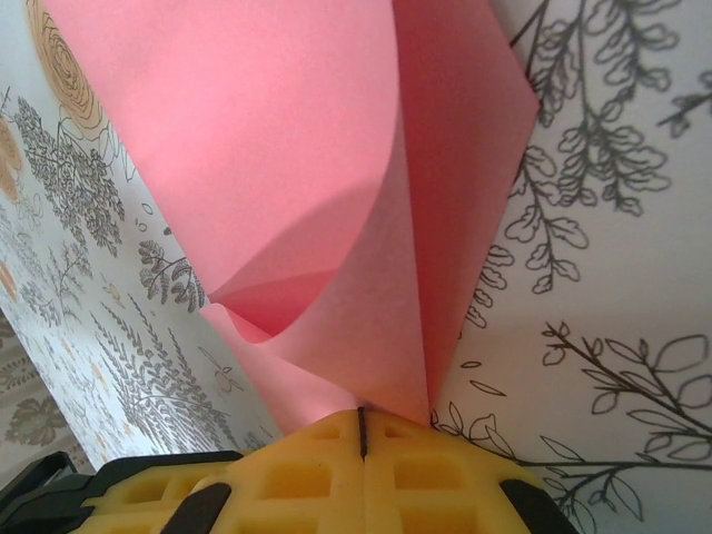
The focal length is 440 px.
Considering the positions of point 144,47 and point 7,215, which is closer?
point 144,47

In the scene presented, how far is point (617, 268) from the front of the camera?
1.91 inches

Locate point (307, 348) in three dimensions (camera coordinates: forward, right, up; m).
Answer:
(0.092, -0.011, -0.017)

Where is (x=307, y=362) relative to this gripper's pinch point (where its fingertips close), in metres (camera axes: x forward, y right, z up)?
(0.001, -0.012, 0.015)

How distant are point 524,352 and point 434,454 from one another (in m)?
0.023

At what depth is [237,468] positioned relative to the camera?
0.066 meters

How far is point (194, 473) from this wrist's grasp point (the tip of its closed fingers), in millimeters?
56

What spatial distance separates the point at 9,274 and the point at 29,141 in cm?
23.3

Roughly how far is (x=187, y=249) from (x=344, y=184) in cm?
6.2

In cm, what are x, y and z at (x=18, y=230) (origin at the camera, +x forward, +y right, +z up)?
(25.7, -20.4, 2.1)

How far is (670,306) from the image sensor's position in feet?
0.153

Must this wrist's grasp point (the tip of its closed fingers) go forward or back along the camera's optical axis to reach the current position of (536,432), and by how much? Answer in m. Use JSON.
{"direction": "back", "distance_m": 0.028}

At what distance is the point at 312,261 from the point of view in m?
0.082

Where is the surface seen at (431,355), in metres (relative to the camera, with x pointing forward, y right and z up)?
(0.071, 0.012, -0.015)

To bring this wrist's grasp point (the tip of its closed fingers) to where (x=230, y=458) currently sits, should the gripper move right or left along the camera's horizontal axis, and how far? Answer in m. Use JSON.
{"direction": "left", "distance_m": 0.038}

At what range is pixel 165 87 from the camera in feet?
0.291

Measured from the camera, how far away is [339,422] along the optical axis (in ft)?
0.271

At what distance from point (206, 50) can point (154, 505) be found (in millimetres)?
104

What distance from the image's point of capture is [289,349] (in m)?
0.096

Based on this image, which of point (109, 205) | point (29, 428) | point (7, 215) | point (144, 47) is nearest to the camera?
point (144, 47)

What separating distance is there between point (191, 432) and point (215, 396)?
0.165 feet

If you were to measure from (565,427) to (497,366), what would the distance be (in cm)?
1.2

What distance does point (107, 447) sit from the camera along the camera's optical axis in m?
0.384

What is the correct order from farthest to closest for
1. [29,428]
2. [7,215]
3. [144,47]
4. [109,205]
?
1. [29,428]
2. [7,215]
3. [109,205]
4. [144,47]

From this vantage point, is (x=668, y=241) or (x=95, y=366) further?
(x=95, y=366)

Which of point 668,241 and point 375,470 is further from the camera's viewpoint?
point 375,470

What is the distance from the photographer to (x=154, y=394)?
0.203 meters
